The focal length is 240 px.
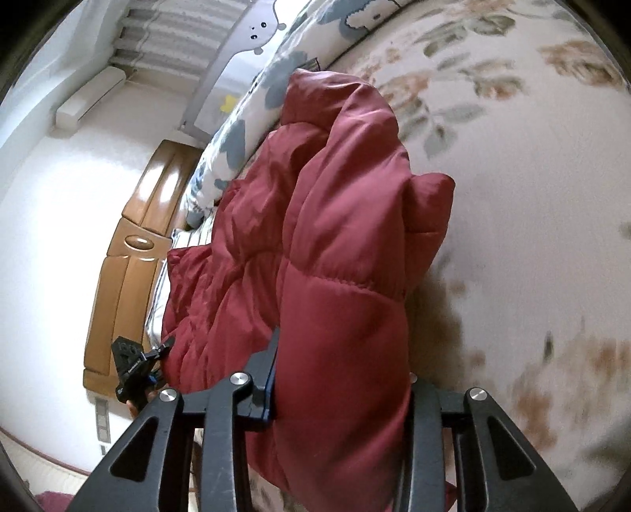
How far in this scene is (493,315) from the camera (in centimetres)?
12.4

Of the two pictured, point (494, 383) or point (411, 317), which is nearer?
point (494, 383)

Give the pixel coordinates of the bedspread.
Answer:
(532,197)

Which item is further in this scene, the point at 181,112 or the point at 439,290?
the point at 181,112

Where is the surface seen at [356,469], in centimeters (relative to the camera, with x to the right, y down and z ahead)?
(1.3, 7.0, 6.4)

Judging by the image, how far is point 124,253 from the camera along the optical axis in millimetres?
1055

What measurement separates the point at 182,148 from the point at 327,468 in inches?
80.04

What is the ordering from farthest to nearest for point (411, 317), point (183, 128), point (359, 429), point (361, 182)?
point (183, 128), point (411, 317), point (361, 182), point (359, 429)

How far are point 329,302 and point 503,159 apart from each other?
183 mm

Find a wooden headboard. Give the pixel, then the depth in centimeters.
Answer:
(130, 252), 107.9 centimeters

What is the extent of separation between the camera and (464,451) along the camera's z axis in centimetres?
5.3

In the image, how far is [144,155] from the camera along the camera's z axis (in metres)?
1.29

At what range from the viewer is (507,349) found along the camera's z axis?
0.11m

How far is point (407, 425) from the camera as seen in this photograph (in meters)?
0.07

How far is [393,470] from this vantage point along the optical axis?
0.201 ft

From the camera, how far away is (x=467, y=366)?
12.7 cm

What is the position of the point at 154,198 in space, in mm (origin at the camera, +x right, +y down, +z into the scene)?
(-1074, -468, 1252)

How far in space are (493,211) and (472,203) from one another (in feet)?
0.07
